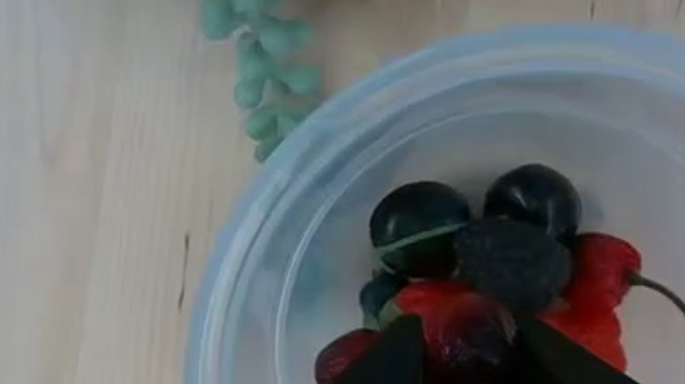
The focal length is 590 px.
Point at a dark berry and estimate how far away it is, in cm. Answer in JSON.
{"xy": [419, 215], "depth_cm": 14.3}
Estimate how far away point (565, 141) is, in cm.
16.4
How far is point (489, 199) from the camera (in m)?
0.15
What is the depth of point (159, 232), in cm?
17.1
